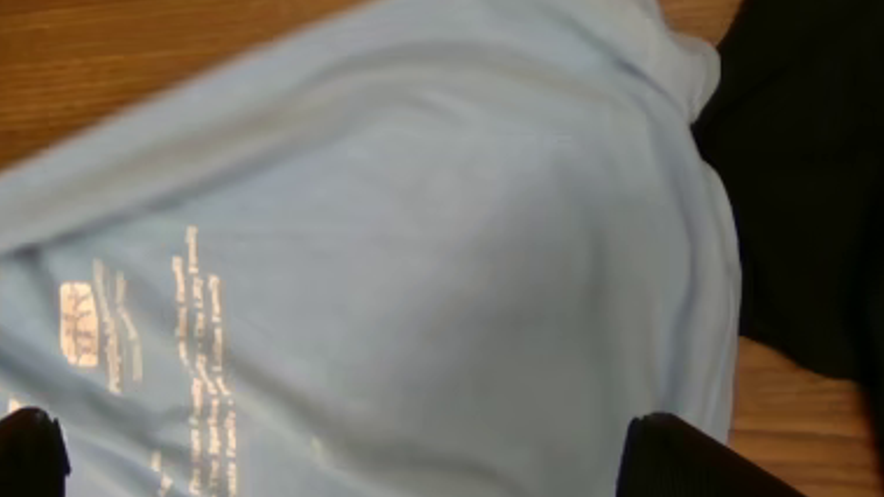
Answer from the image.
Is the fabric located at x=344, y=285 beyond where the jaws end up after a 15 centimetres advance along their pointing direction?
yes
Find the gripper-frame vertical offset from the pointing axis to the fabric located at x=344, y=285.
down by 11.6 centimetres
